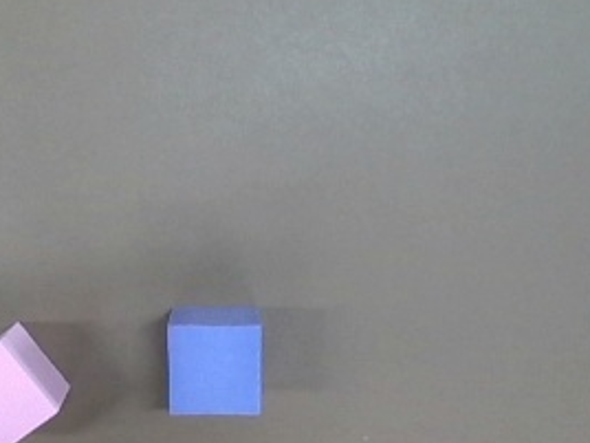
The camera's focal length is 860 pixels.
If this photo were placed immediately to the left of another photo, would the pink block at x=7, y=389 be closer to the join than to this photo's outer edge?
No
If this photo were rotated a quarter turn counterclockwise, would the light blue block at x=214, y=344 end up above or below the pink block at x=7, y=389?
Above
